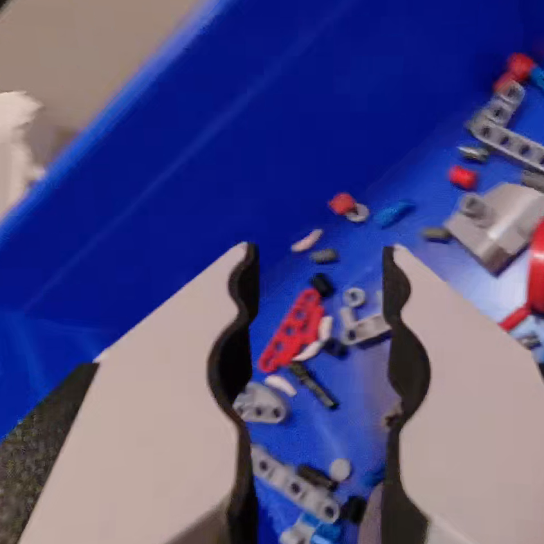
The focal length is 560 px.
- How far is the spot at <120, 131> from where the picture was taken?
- ~0.162 metres
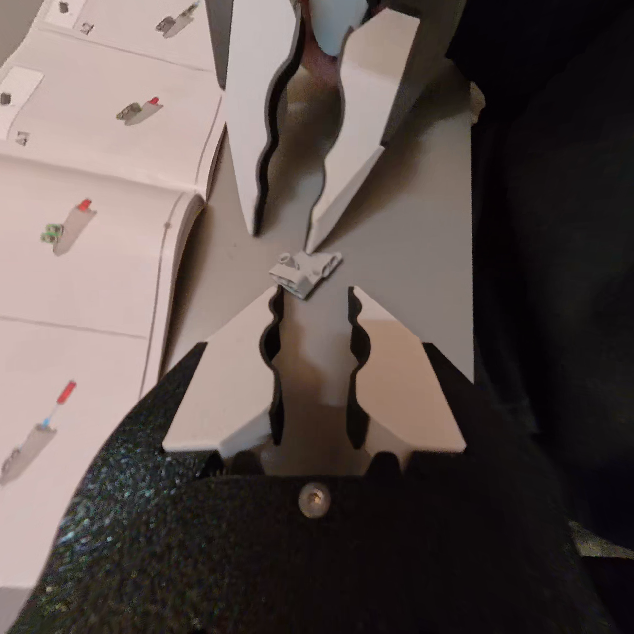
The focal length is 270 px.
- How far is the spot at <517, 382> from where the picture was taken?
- ~0.180 metres
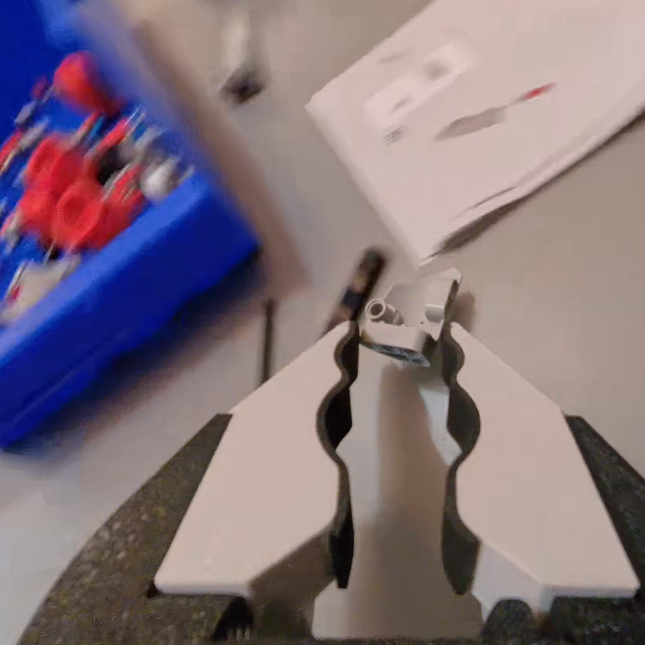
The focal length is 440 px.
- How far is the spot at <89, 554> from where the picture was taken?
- ~0.070 metres
